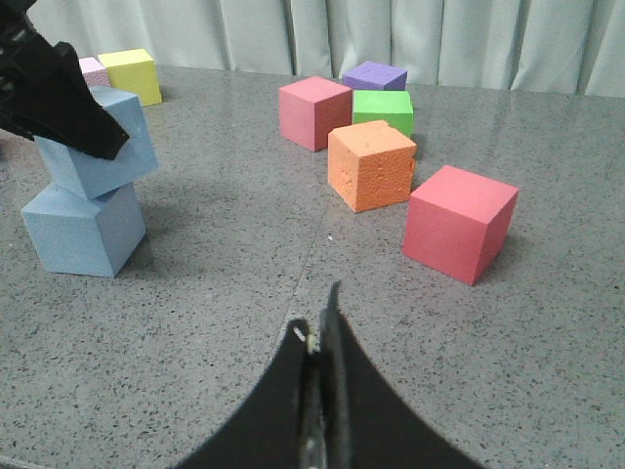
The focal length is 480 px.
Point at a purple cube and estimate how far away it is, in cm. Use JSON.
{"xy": [372, 75], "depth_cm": 58.4}
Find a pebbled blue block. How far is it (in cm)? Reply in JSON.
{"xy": [83, 236], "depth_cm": 36.2}
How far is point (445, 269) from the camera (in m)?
0.379
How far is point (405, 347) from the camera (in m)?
0.325
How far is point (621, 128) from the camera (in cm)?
59.9
